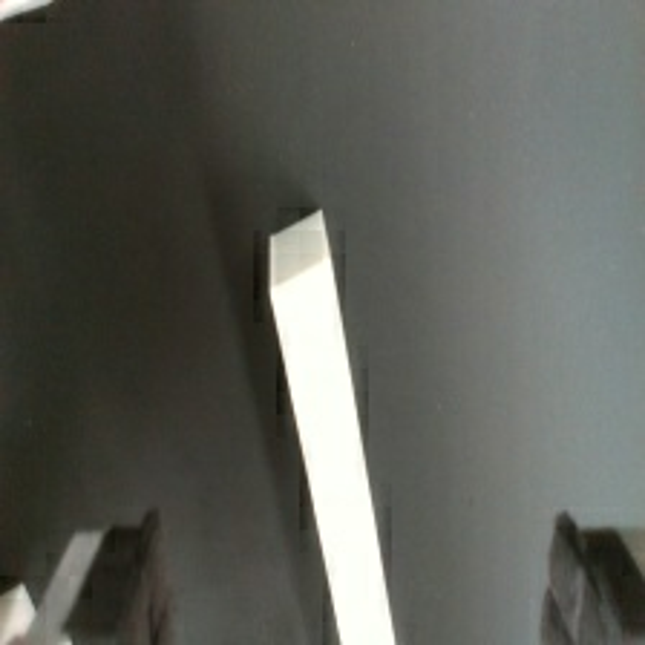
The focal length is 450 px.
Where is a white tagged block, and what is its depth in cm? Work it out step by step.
Position in the image: (306, 306)
Edge pixels: (300, 437), (359, 427)
Span in pixels = √((359 - 300)² + (437 - 427)²) = 60 px
Real span ≈ 2.1 cm
Distance = focal length · real span / span in pixels = 450 · 2.1 / 60 = 15.8 cm
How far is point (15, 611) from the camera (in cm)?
19.1
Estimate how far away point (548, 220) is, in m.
0.183
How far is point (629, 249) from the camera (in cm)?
19.0
